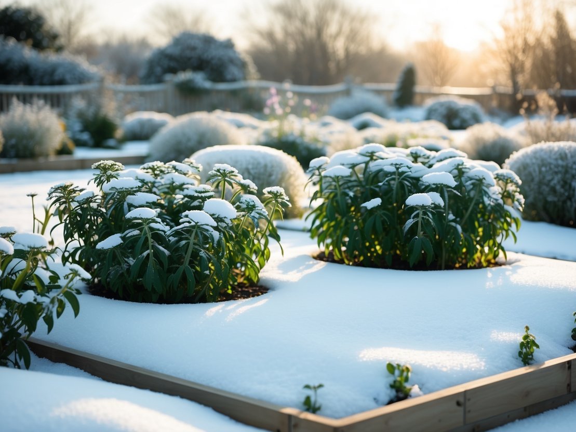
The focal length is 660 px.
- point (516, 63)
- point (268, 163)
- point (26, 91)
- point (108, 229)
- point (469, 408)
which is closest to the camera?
point (469, 408)

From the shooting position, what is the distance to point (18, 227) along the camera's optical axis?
5.20 metres

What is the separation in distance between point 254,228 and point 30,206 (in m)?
3.49

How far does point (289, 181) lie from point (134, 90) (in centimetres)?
1231

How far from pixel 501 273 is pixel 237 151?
304 centimetres

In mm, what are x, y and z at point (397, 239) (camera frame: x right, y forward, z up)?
(662, 3992, -140)

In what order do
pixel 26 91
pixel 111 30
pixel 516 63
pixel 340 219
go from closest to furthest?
pixel 340 219 → pixel 26 91 → pixel 516 63 → pixel 111 30

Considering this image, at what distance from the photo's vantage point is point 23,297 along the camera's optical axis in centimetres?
247

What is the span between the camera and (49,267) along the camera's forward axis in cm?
274

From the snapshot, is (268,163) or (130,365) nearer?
(130,365)

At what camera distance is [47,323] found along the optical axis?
99.5 inches

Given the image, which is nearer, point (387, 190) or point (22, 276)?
point (22, 276)

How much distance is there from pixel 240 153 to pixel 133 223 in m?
2.85

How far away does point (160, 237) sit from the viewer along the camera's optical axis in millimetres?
3244

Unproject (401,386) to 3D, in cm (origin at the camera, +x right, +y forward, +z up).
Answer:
(39, 226, -58)

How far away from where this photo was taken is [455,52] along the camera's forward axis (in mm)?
36003

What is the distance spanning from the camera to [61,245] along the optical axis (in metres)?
4.77

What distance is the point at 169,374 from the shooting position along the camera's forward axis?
2529mm

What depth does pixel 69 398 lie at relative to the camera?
2149mm

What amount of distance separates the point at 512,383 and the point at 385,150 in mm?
2347

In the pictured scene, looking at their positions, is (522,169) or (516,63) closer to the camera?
(522,169)

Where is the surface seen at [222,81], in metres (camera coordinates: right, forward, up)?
(-2.10, 21.23, 4.32)

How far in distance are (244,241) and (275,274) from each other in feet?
1.27
